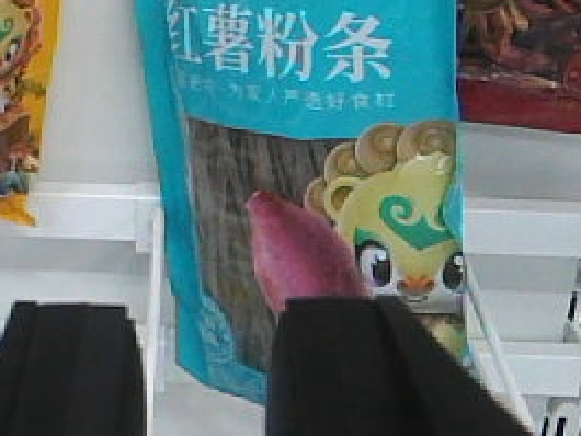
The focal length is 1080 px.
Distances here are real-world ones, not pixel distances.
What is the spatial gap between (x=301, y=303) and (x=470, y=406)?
26mm

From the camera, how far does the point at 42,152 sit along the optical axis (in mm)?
602

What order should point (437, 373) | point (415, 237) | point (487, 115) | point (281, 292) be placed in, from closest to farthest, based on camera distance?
point (437, 373)
point (415, 237)
point (281, 292)
point (487, 115)

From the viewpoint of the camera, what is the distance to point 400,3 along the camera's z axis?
1.483 feet

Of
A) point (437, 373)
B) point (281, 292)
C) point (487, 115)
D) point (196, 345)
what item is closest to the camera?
point (437, 373)

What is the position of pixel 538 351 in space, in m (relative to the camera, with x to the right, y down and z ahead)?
(0.151, 0.080, 0.698)

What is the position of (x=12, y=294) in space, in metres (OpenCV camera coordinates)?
(-0.169, 0.047, 0.656)

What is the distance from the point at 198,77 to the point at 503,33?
0.15m

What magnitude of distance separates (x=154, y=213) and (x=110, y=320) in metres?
0.50

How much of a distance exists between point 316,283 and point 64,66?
18.5cm

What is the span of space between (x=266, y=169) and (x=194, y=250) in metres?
0.09

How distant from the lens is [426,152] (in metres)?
0.48

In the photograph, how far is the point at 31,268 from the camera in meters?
0.65

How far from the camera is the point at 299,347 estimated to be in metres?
0.11

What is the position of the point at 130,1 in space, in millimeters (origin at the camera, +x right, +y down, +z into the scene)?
(-85, -116, 565)

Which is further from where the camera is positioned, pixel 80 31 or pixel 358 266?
pixel 80 31

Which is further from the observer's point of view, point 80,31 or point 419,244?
point 80,31

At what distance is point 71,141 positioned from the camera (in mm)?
601

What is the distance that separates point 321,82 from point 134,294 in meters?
0.23

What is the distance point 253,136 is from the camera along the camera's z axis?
0.51 metres

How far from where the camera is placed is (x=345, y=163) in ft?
1.62

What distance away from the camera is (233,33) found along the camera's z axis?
19.46 inches

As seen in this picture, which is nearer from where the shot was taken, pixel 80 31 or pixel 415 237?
pixel 415 237
